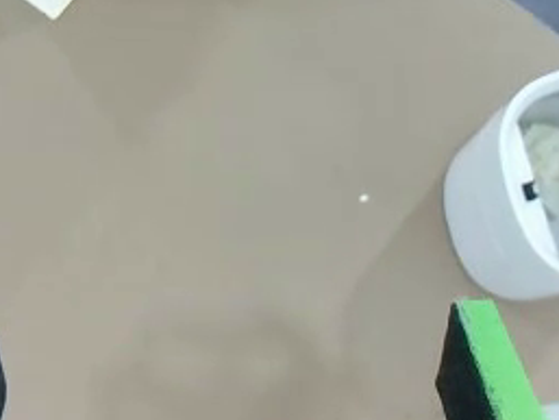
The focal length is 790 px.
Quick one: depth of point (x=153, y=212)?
It's about 57.0 cm away.

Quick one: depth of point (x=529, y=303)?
It's about 57.4 cm away.

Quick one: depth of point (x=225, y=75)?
It's about 59.2 cm away.

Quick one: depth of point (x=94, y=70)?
It's about 58.6 cm away.

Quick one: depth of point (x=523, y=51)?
It's about 61.3 cm away.

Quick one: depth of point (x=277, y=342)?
It's about 55.8 cm away.

